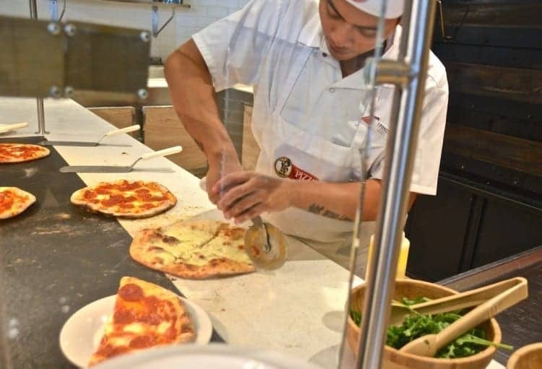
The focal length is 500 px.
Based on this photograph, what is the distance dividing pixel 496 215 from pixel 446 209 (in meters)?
0.27

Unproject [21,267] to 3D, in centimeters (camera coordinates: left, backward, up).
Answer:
(47, -94, -16)

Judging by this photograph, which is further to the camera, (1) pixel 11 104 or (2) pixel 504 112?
(2) pixel 504 112

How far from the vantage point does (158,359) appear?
11.5 inches

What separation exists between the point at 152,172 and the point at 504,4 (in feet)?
5.46

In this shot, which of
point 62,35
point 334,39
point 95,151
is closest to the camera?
point 62,35

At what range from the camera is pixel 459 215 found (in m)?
2.40

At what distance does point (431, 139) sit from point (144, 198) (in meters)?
0.73

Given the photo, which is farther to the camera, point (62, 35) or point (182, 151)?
point (182, 151)

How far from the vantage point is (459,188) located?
2379mm

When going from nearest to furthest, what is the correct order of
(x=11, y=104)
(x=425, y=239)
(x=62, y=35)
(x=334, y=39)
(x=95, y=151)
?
(x=62, y=35) → (x=11, y=104) → (x=334, y=39) → (x=95, y=151) → (x=425, y=239)

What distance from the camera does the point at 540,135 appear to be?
6.80 ft

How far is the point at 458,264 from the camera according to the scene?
241cm

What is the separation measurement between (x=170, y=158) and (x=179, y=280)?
0.62 metres

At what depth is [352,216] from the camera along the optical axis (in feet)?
2.19

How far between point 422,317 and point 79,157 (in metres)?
1.23

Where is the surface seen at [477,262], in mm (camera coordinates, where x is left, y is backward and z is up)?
(-957, -2330, -362)

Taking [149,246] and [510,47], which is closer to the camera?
[149,246]

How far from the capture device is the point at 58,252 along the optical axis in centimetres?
101

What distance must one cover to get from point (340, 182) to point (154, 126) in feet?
1.34

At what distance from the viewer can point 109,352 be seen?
620 millimetres

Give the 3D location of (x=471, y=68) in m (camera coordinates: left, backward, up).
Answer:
(-0.93, -2.32, 0.54)

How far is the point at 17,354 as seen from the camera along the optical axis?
2.25ft
